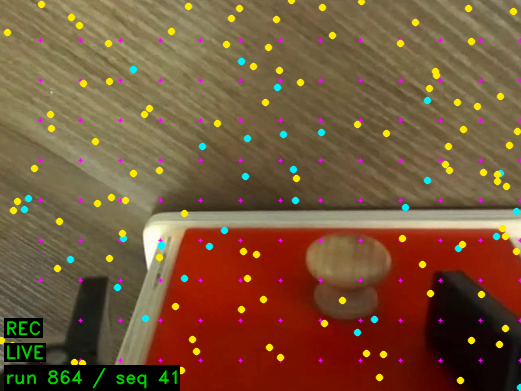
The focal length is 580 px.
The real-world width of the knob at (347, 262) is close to 2.1 cm.
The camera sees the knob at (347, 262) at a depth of 17.6 cm.
